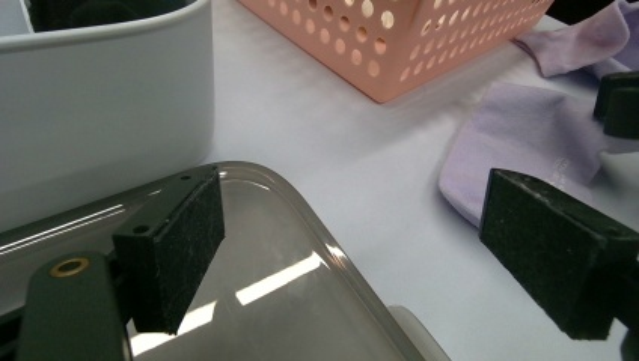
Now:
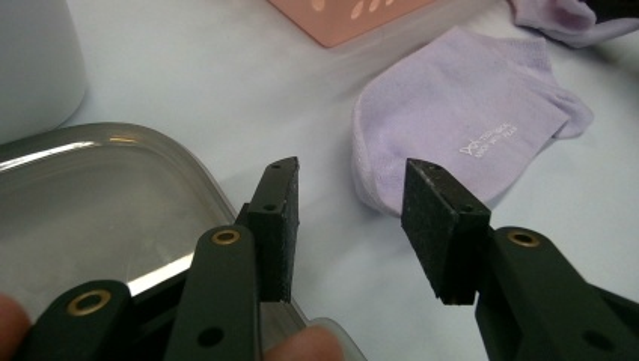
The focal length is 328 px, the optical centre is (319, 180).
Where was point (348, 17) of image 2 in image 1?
[398, 79]
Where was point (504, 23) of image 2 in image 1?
[529, 76]
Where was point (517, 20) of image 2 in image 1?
[544, 73]
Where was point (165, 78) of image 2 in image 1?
[261, 131]
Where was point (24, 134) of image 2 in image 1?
[177, 171]
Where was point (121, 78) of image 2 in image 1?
[231, 132]
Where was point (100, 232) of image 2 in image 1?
[230, 239]
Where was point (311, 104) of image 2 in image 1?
[372, 147]
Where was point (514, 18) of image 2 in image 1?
[541, 72]
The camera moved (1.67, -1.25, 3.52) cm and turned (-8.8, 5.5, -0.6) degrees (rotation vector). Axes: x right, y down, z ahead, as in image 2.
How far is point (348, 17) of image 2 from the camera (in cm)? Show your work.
Same point in image 1: (398, 79)
Lens distortion: small
Corrected for the turn = (398, 79) rotated by (8.8, -5.5, 0.6) degrees = (370, 24)
Shift in x = 370 - 348 = 22 px
Pixels from centre = 370 - 319 = 51 px
Depth = (focal length × move right - pixels from centre × move ahead) / shift = (328 × 1.67 - 51 × 3.52) / 22 = (547.76 - 179.52) / 22 = 368.24 / 22 = 16.7 cm
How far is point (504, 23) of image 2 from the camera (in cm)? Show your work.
Same point in image 1: (529, 76)
Lens distortion: small
Corrected for the turn = (529, 76) rotated by (8.8, -5.5, 0.6) degrees = (499, 27)
Shift in x = 499 - 504 = -5 px, too small to triangulate
Depth ≈ 24.4 cm
